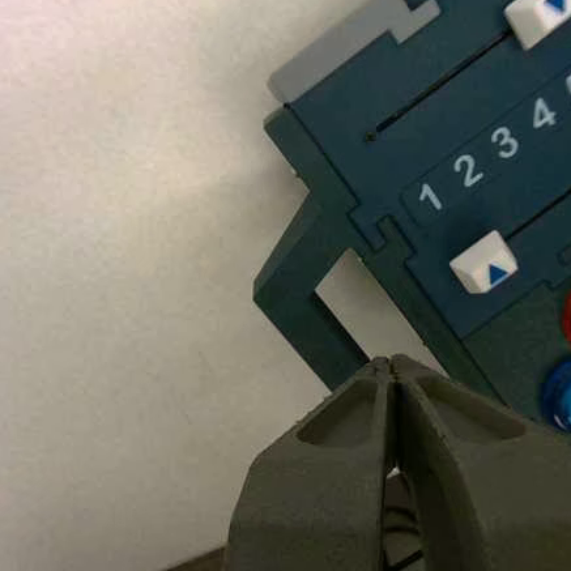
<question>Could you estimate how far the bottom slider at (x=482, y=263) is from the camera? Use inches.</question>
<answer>about 7.2 inches</answer>
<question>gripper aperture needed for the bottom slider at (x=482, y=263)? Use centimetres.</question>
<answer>about 2.0 centimetres</answer>
